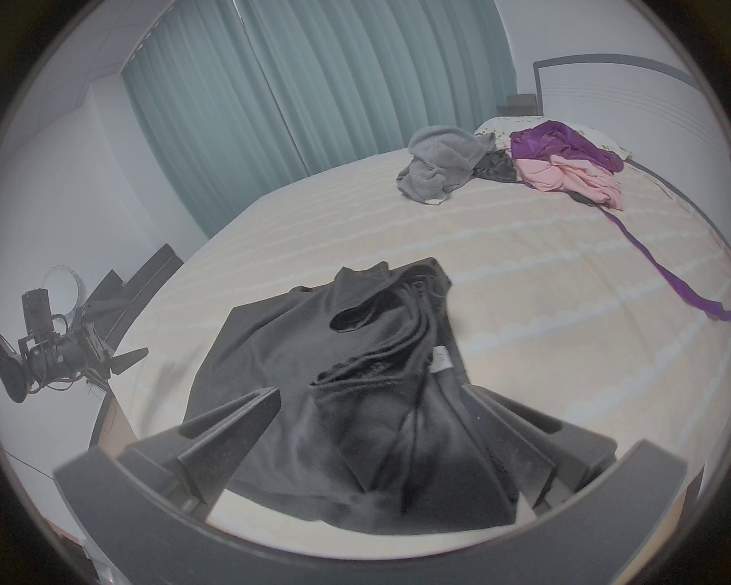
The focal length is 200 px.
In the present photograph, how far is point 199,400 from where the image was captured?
0.17m

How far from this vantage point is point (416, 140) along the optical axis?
0.36 m

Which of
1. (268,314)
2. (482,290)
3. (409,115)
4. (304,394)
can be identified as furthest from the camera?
(409,115)

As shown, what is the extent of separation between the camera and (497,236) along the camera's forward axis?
22.3cm

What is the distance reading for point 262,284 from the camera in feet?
1.03

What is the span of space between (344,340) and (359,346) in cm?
1.8

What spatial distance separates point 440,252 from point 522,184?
295 millimetres

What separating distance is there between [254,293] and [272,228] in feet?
1.01

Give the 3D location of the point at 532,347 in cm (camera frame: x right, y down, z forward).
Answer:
(13.1, 4.3, 12.4)

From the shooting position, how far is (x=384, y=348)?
0.452ft

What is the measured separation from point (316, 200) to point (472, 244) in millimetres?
529

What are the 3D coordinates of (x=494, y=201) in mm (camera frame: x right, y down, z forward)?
(225, -159, 286)

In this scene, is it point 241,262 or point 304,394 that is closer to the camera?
point 304,394

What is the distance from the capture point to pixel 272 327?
20.6cm

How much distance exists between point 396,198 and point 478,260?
0.26 m

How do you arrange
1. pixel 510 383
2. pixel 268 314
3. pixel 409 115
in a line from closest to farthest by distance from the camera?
pixel 510 383 < pixel 268 314 < pixel 409 115

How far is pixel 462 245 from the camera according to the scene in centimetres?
23.1

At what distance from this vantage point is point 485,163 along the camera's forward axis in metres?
0.36

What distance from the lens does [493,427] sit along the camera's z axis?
61mm

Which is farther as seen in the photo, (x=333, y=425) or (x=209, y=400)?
(x=209, y=400)

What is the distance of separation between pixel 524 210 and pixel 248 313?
442 mm

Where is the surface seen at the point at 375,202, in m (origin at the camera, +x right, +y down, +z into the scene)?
(0.024, -0.200, 0.414)

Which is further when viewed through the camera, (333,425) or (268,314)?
(268,314)
